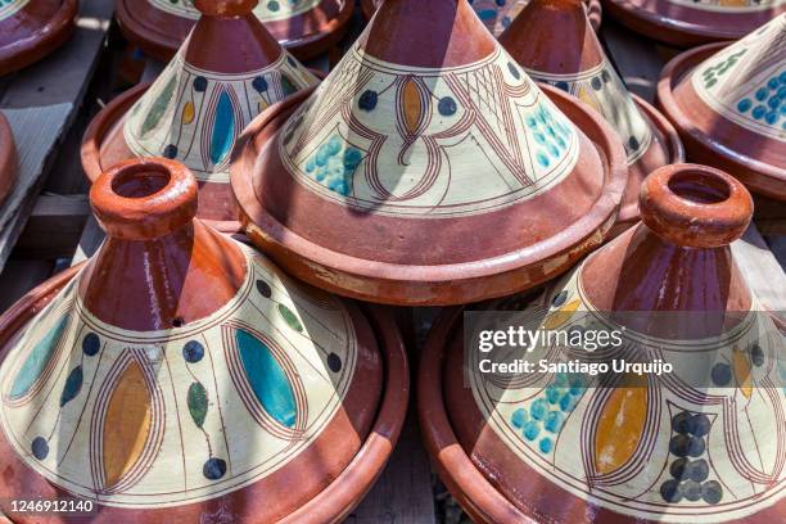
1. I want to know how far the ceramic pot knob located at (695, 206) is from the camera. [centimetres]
~73.6 cm
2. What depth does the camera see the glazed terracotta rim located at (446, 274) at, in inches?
~31.7 in
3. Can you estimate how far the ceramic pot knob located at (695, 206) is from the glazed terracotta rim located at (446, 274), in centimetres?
~17.5 cm
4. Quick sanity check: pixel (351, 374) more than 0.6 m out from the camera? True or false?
true
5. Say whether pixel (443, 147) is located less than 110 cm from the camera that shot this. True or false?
true
